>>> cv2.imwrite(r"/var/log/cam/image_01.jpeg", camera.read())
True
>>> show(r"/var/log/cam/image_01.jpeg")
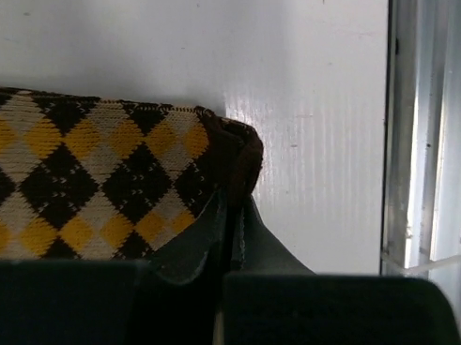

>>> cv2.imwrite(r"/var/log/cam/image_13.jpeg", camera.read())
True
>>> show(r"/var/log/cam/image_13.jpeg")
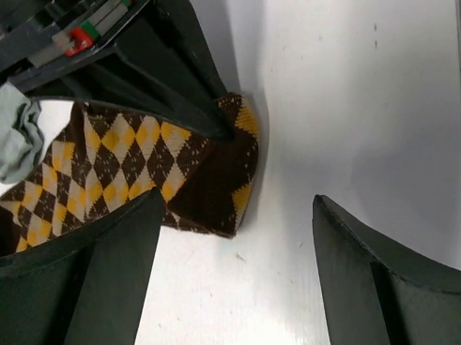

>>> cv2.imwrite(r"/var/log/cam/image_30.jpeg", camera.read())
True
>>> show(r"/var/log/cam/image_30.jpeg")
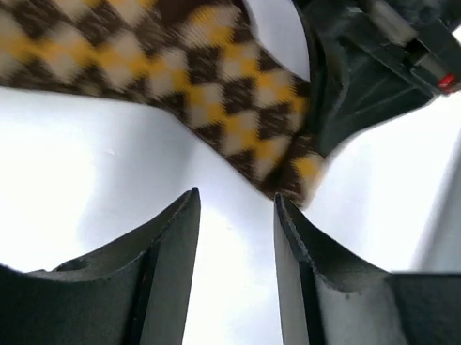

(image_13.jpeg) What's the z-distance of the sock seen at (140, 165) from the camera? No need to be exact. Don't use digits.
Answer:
Two hundred forty-nine millimetres
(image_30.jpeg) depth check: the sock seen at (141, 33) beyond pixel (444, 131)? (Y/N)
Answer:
N
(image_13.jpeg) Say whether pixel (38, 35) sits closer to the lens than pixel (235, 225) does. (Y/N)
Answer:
Y
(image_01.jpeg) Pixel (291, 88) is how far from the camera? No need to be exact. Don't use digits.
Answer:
One hundred sixty-six millimetres
